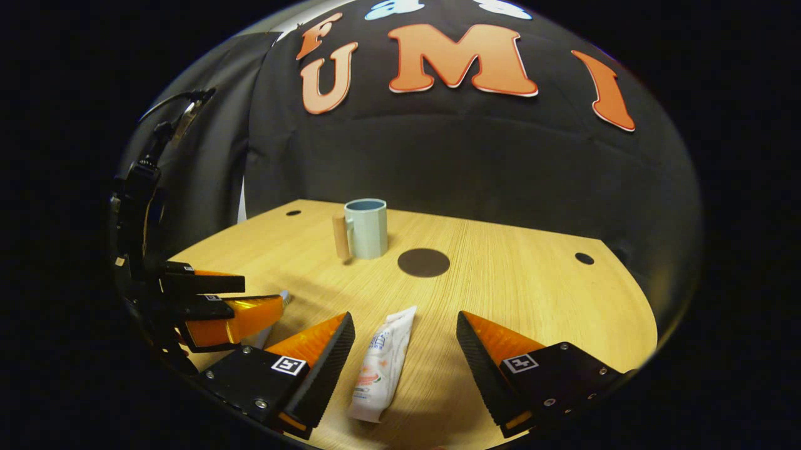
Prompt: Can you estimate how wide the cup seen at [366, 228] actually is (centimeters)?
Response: 9.3 centimeters.

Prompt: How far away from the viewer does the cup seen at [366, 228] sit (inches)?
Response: 13.3 inches.

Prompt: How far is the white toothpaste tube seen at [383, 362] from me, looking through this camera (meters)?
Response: 0.158 meters.

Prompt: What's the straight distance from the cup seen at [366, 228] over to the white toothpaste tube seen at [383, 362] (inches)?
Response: 9.5 inches.

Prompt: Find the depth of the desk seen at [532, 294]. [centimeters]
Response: 26.0 centimeters.

